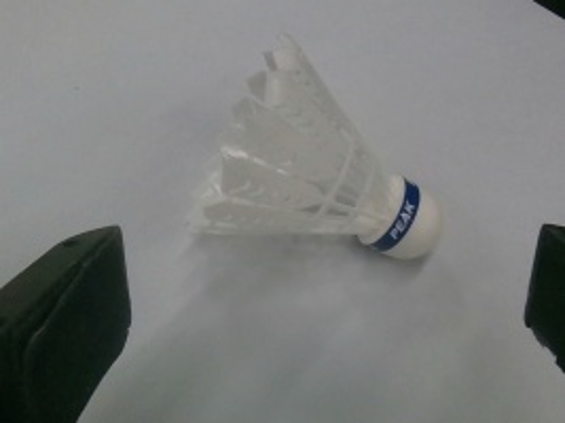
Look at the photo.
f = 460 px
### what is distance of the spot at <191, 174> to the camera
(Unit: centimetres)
16.3

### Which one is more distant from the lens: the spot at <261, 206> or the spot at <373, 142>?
spot at <373, 142>

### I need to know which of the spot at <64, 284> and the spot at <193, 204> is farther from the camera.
spot at <193, 204>

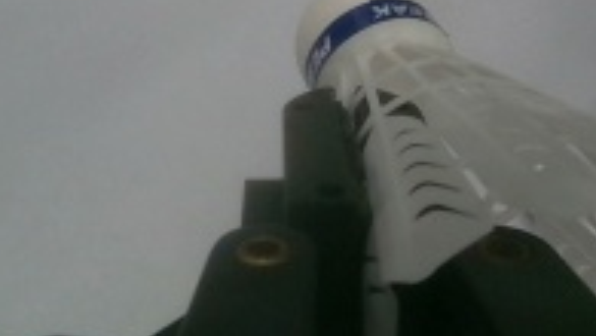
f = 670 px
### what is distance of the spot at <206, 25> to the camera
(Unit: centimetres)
29.1

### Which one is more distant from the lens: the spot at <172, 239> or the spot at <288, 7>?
spot at <288, 7>

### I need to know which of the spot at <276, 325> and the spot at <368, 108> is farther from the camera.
spot at <368, 108>

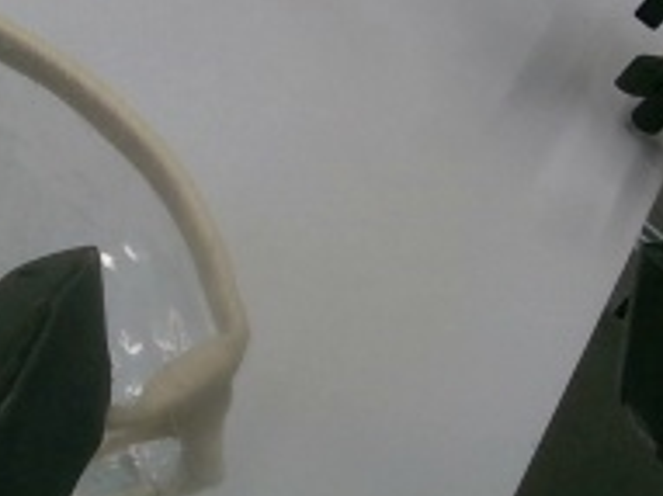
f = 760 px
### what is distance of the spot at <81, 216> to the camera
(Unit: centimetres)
33.7

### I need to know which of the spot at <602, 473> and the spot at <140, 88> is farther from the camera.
spot at <602, 473>

